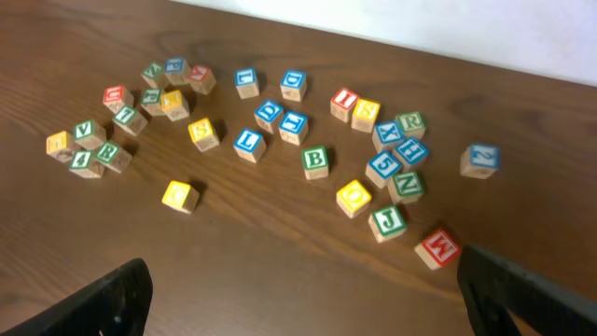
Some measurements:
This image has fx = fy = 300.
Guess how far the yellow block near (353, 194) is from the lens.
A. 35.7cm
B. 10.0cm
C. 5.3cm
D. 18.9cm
A
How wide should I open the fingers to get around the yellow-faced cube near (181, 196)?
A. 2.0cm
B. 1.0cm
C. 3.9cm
C
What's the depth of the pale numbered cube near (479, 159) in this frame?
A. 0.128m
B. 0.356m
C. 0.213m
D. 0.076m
B
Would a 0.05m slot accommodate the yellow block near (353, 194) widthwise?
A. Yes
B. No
A
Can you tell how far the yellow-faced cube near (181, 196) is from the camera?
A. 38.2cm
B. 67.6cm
A
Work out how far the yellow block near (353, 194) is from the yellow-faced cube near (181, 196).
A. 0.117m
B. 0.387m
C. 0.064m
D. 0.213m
D
